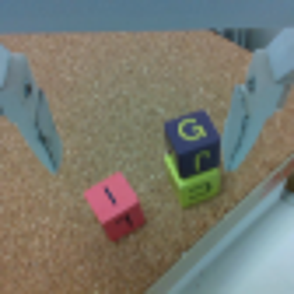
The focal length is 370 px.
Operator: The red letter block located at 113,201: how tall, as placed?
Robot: 1.5 in.
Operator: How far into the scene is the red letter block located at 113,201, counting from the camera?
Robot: 11.6 in.
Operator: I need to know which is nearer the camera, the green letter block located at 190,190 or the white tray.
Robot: The green letter block.
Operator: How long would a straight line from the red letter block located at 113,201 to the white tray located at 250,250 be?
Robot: 7.3 in.
